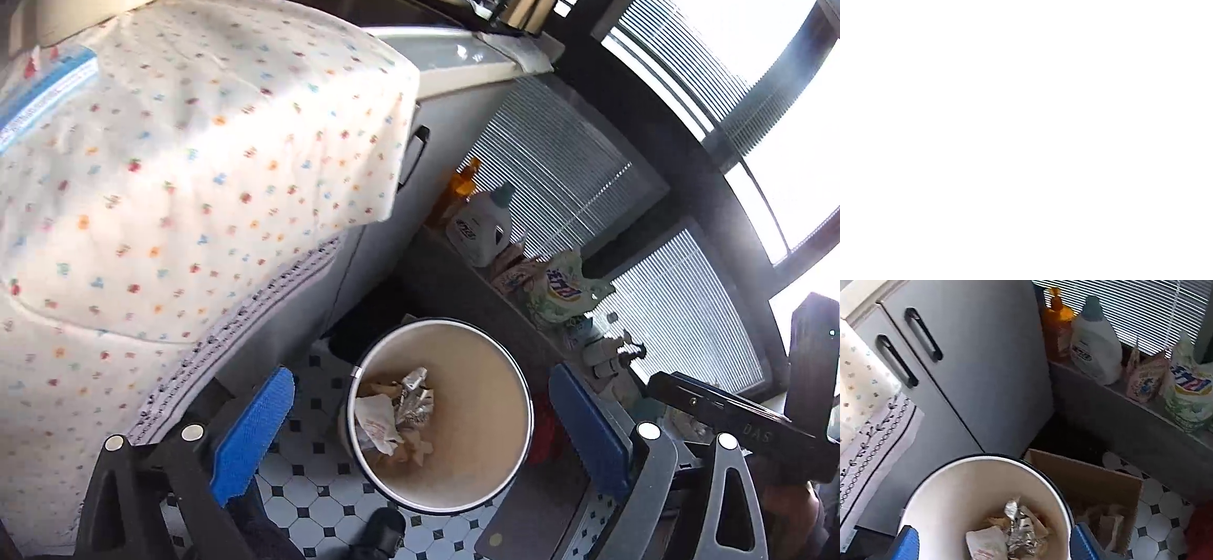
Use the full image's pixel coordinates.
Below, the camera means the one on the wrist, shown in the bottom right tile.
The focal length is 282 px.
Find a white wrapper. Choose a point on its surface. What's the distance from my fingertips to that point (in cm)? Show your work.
Where the fingertips would meet: at (995, 531), depth ≈ 12.9 cm
White wrapper: at (988, 550), depth ≈ 51.3 cm
Forward = object depth − fingertip depth = 51.3 − 12.9 = 38.4 cm
Right of the fingertips ≈ -0.9 cm
Down from the fingertips ≈ 14.7 cm
Distance = √(forward² + right² + down²) = √(38.4² + (-0.9)² + 14.7²) = 41.1 cm
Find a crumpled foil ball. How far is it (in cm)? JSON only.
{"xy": [1020, 534], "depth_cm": 52.2}
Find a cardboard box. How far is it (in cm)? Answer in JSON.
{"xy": [1098, 489], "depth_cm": 67.7}
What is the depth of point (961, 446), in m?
0.69
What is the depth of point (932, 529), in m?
0.43
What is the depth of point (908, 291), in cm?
35.4
